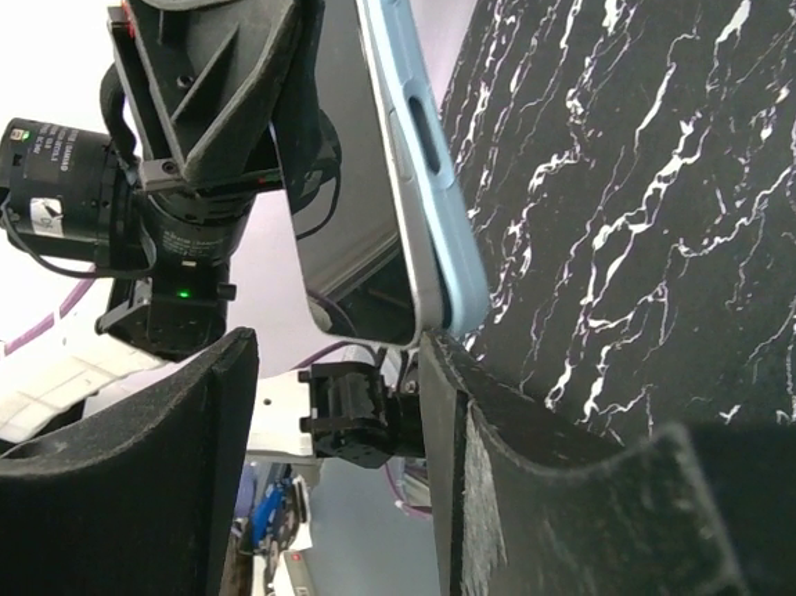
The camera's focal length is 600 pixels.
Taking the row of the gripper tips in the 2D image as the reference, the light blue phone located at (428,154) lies above it.
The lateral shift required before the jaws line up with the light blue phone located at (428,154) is 2.3 cm right.
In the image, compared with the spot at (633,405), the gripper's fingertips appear higher.
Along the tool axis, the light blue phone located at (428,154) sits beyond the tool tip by 2.9 cm.
